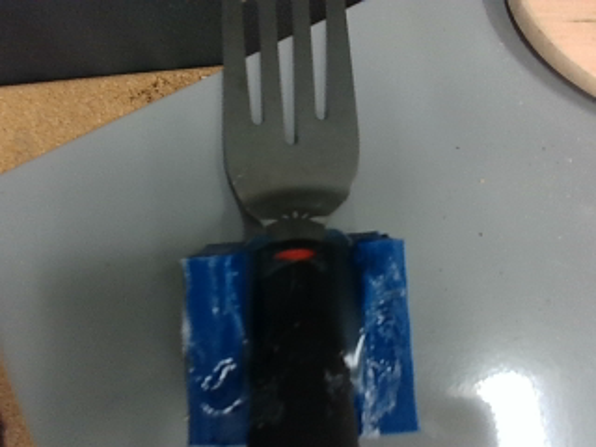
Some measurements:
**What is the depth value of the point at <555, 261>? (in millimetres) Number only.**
172

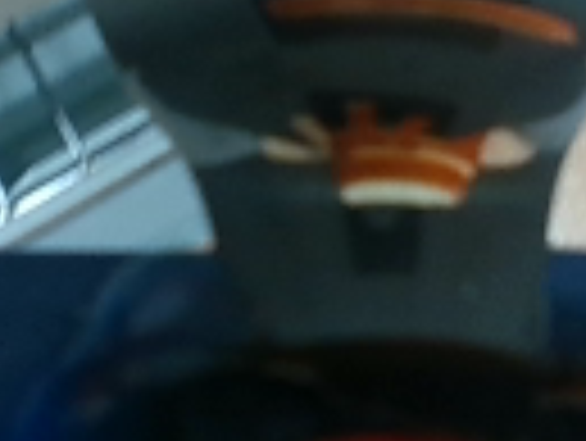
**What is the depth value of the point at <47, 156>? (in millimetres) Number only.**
277

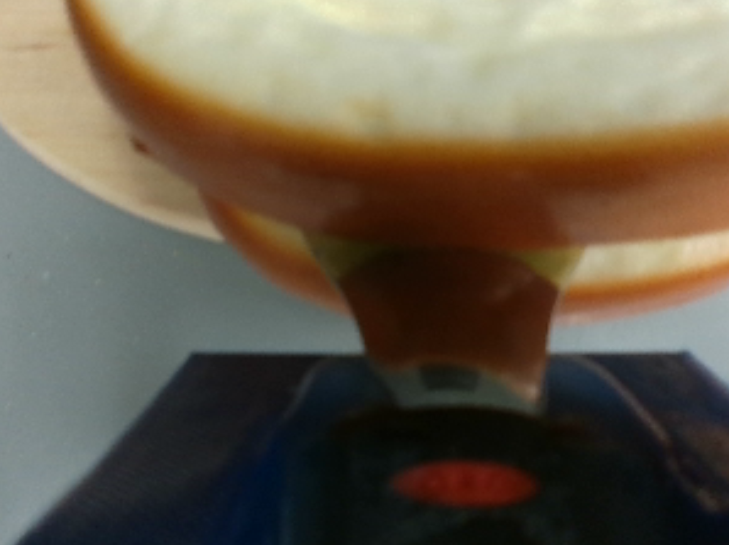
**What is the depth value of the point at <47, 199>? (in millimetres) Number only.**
153

